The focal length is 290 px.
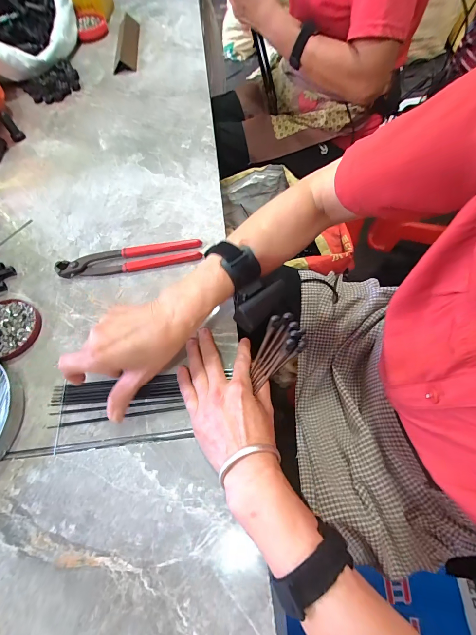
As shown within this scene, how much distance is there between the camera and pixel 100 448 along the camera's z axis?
0.323 meters

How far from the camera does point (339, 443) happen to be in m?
0.443

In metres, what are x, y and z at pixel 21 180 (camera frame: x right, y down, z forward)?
(-0.371, -0.235, 0.505)

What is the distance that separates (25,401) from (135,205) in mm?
314

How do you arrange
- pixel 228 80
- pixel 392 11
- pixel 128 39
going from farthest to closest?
pixel 228 80 → pixel 128 39 → pixel 392 11

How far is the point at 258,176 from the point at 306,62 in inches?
9.88

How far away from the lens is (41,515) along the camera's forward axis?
0.300m

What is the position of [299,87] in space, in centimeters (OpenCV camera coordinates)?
(15.3, -57.3, 72.2)

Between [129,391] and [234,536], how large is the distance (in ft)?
0.569

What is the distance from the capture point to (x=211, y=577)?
27.1 cm

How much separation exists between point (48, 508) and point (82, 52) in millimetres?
884

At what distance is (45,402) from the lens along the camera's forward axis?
0.345 m

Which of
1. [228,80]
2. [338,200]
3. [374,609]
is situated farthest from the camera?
[228,80]

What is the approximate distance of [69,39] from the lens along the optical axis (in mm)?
632

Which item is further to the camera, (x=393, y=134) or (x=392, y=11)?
(x=392, y=11)

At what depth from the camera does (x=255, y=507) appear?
248 mm

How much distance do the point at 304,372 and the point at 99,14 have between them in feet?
3.126

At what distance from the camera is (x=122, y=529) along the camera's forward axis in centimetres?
29.0

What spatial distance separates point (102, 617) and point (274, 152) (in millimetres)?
904

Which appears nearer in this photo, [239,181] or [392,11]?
[392,11]

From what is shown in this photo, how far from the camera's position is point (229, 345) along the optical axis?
0.364 meters

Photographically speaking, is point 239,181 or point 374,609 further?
point 239,181

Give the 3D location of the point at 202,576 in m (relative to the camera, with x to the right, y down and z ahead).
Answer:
(-0.033, 0.238, 0.272)
